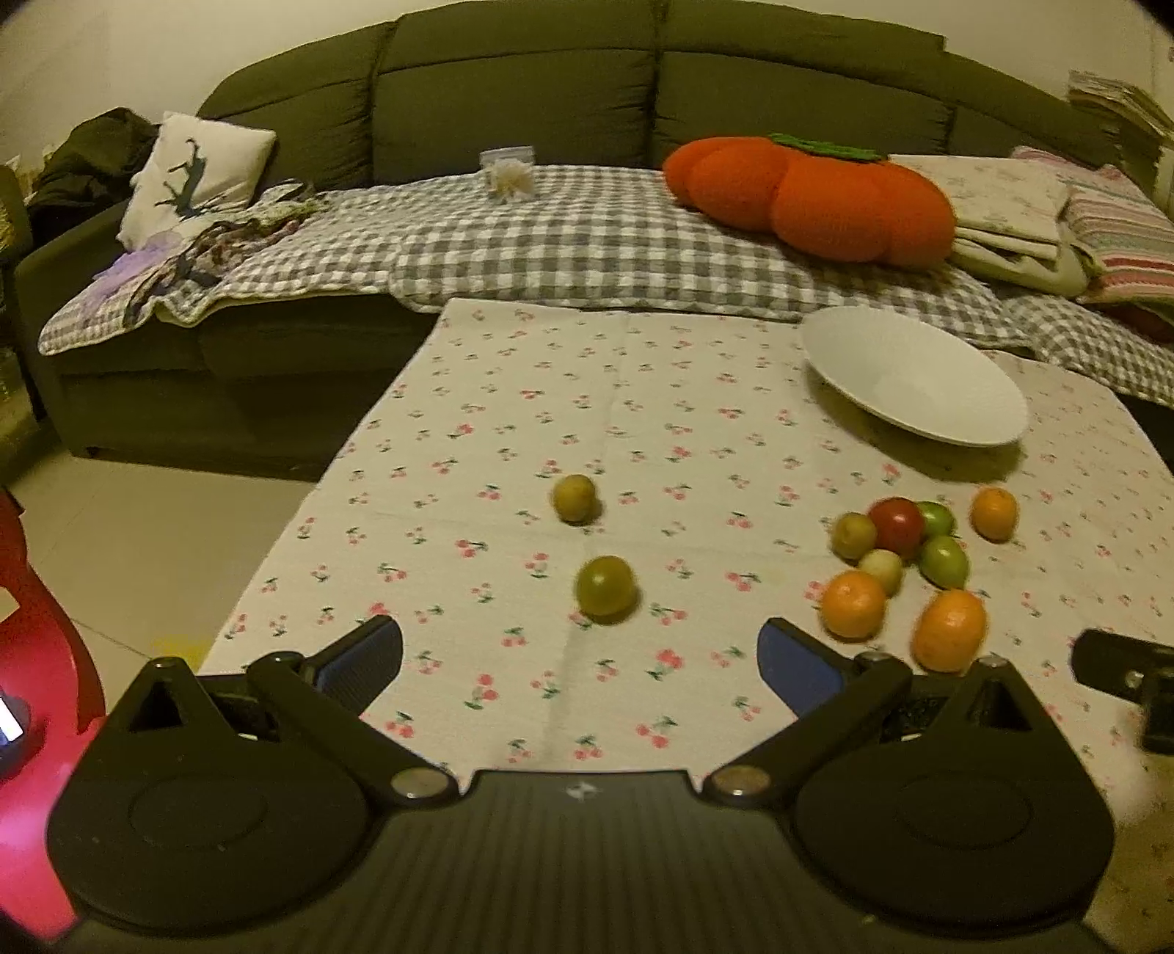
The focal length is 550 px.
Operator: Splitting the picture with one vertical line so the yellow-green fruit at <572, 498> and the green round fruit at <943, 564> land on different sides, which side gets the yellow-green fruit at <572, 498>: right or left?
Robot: left
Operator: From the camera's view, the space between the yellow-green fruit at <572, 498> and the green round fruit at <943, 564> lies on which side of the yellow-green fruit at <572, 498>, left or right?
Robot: right
